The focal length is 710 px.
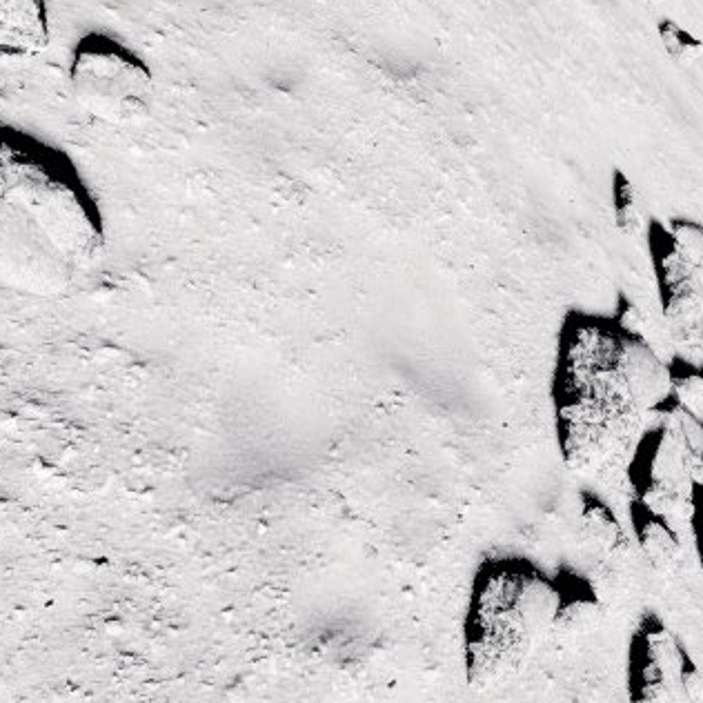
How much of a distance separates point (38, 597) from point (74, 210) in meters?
2.12

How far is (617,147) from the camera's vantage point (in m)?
8.63

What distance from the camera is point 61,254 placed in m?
4.28

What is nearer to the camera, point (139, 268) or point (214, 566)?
point (214, 566)

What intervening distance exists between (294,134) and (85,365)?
2577mm

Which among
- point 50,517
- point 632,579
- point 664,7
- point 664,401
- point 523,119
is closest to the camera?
point 50,517

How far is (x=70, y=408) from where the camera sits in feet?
13.6

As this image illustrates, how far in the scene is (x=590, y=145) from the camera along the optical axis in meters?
8.30

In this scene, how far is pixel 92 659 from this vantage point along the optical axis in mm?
3791

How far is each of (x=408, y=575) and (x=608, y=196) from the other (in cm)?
537

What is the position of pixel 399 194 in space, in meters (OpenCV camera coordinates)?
(0.45, -1.36, 6.23)

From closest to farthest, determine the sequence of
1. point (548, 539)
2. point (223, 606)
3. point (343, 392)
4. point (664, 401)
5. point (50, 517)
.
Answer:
1. point (50, 517)
2. point (223, 606)
3. point (343, 392)
4. point (548, 539)
5. point (664, 401)

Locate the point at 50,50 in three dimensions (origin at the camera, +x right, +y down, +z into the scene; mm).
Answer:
(-1885, -1921, 4845)

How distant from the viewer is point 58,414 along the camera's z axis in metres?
4.12

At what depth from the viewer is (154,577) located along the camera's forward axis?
409cm

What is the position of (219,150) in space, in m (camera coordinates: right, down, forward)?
(-0.92, -1.45, 5.31)

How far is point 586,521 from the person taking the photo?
6208 mm

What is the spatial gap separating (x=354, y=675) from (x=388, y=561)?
29.9 inches

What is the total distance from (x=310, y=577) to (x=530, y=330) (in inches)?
129

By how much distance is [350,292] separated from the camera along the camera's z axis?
5550 millimetres

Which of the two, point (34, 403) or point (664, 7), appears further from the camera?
point (664, 7)

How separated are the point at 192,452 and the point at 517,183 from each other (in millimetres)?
4556

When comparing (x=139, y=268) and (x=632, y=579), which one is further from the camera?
(x=632, y=579)
